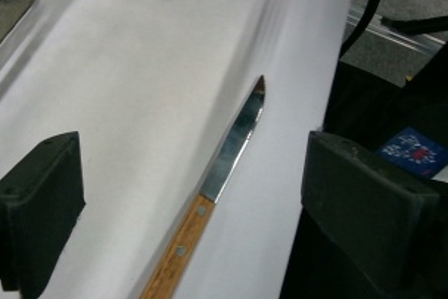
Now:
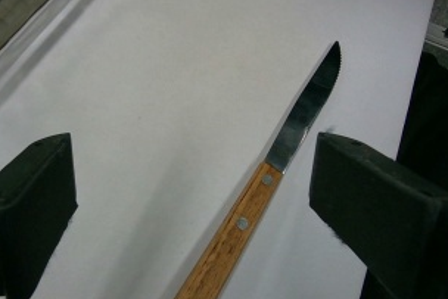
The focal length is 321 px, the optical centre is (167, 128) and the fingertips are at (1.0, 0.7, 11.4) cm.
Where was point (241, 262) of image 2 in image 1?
[180, 285]
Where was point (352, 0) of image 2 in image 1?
[276, 34]
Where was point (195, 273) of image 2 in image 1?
[142, 297]
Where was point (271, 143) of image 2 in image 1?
[205, 176]
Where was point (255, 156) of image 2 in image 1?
[192, 189]
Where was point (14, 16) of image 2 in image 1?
out of view
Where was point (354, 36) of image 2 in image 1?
[276, 69]
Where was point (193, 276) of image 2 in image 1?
out of view
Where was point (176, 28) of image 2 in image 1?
[119, 70]
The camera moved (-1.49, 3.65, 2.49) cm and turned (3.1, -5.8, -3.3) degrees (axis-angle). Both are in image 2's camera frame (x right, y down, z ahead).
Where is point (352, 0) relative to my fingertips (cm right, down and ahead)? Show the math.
Same point in image 1: (276, 34)
Lens distortion: small
With the camera's turn undone = (276, 34) rotated by (-3.1, 5.8, 3.3) degrees = (317, 57)
Disparity in y = 57 - 0 = 57 px
Pixels from centre = 57 - 128 = -71 px
Depth = (focal length * move down - pixels from centre * move ahead) / disparity = (321 * 3.65 - (-71) * 2.49) / 57 = (1171.65 - (-176.79)) / 57 = 1348.44 / 57 = 23.7 cm
Right of the camera ≈ 13.8 cm
Down from the camera ≈ -9.6 cm
Offset = (right, down, depth) - fingertips = (13.8, -9.6, 23.7) - (1.0, 0.7, 11.4) = (12.8, -10.3, 12.3) cm
If I closed now, would that point be between the fingertips? no
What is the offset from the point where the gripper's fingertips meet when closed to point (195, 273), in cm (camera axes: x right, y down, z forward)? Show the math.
Same point in image 1: (142, 297)
Lens distortion: small
With the camera's turn undone = (142, 297) rotated by (-3.1, 5.8, 3.3) degrees = (164, 318)
Disparity in y = 318 - 273 = 45 px
Pixels from centre = 318 - 128 = 190 px
Depth = (focal length * move down - pixels from centre * move ahead) / disparity = (321 * 3.65 - 190 * 2.49) / 45 = (1171.65 - 473.1) / 45 = 698.55 / 45 = 15.5 cm
Right of the camera = (x - centre x) * depth / focal length = (195 - 167) * 15.5 / 321 = 1.4 cm
Down from the camera = (y - centre y) * depth / focal length = (273 - 128) * 15.5 / 321 = 7.0 cm
Offset = (right, down, depth) - fingertips = (1.4, 7.0, 15.5) - (1.0, 0.7, 11.4) = (0.4, 6.3, 4.1) cm
If I closed now, would that point be between the fingertips? no
